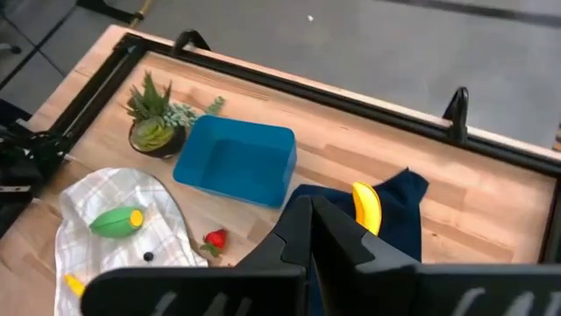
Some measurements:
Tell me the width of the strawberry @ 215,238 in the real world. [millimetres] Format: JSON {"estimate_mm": 36}
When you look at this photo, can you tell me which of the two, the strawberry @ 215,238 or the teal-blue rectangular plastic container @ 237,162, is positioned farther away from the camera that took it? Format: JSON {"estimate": "teal-blue rectangular plastic container"}
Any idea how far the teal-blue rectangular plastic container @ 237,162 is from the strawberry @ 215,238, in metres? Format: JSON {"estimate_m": 0.143}
